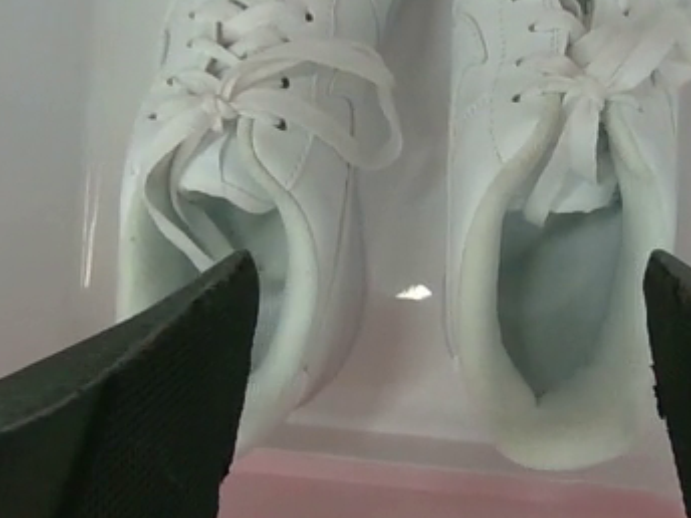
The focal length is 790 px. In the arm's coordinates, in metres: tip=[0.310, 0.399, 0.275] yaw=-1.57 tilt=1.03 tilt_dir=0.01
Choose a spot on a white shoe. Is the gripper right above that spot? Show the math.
White shoe: at (575, 47)
Where the gripper would land: (454, 279)
Error right in the image ≈ 0.038 m
Error up in the image ≈ 0.069 m
Image right, in the arm's axes = (cos(yaw), sin(yaw)) = (cos(-1.57), sin(-1.57)) = (0.001, -1.000)
Image up, in the arm's axes = (-sin(yaw), cos(yaw)) = (1.000, 0.001)
Move = error right · image right + error up · image up = 0.038 · (0.001, -1.000) + 0.069 · (1.000, 0.001) = (0.069, -0.038) m
Target = tip + move = (0.310, 0.399) + (0.069, -0.038) = (0.379, 0.361) m
Distance to move = √(0.069² + (-0.038)²) = 0.079 m
Lined up (within 0.02 m)? 0.079 ≥ 0.02, so no
